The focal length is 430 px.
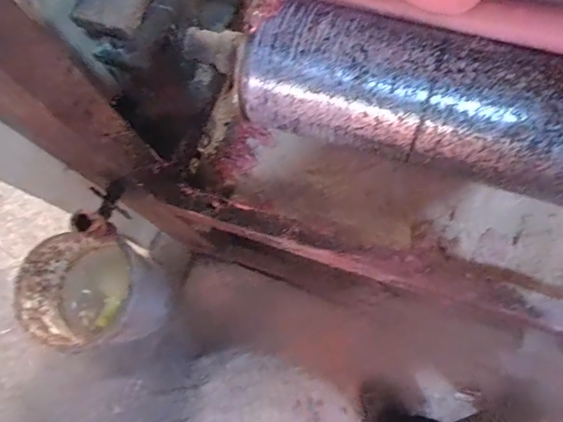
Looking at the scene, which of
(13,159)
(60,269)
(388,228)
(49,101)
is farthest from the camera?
(60,269)

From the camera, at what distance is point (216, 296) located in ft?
4.45

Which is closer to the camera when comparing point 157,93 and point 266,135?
point 157,93

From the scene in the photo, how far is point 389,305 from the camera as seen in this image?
131.9cm

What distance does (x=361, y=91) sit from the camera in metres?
0.62

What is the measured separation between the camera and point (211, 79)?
0.84 meters

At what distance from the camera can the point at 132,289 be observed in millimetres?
1139

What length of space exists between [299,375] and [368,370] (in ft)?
0.68

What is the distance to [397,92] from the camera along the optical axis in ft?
2.01

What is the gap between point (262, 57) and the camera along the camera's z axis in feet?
2.12

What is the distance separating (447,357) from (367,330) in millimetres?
252

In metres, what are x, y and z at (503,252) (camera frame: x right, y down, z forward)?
(0.442, 0.083, 0.858)

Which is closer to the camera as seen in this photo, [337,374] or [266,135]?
[266,135]

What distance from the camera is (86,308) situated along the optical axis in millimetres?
1260

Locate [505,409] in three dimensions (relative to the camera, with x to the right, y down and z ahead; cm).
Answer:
(64.2, 56.7, 123.9)

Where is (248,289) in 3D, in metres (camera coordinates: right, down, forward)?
(-0.100, 0.240, 1.343)

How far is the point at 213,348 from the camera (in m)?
1.33

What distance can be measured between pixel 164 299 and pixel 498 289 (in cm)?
94.9

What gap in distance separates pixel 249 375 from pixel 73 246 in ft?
2.04

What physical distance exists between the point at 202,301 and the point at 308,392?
0.42 metres

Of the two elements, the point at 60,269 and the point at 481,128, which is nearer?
the point at 481,128

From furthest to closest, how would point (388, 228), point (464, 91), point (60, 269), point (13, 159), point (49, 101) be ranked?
point (60, 269) → point (388, 228) → point (13, 159) → point (464, 91) → point (49, 101)

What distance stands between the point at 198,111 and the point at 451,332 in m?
1.00
